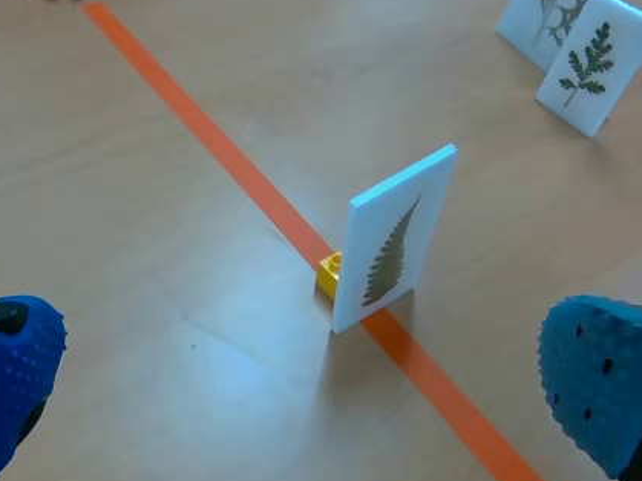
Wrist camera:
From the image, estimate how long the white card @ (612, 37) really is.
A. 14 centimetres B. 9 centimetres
B

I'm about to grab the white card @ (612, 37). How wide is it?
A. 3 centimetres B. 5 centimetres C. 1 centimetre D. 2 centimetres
B

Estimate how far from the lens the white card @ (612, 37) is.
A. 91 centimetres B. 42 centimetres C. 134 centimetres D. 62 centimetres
B

